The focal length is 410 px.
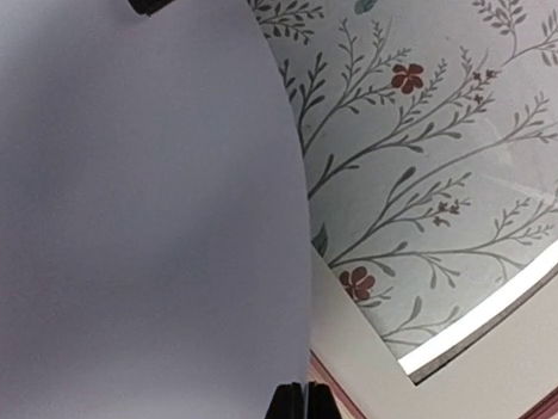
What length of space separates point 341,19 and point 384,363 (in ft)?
0.473

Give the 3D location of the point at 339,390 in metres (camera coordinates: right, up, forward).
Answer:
(0.024, -0.074, 0.153)

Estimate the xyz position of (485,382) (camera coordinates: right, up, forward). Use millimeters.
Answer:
(89, -77, 151)

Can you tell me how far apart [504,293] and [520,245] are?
0.021 meters

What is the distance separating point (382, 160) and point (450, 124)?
0.107 feet

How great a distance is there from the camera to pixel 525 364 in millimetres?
149

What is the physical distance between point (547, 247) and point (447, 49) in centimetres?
9.7

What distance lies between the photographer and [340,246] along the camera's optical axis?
0.527 ft

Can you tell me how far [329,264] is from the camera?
161mm

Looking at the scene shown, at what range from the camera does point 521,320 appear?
0.150m

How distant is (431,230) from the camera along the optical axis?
0.512 feet

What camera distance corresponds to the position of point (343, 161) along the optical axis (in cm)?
16.0

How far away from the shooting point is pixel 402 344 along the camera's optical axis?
0.518ft

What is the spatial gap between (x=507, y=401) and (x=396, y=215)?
0.102 metres

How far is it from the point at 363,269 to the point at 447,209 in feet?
0.138

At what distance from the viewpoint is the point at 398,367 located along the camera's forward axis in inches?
6.07

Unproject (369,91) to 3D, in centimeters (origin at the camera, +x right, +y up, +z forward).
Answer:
(3.6, 4.8, 15.7)

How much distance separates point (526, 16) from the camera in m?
0.147
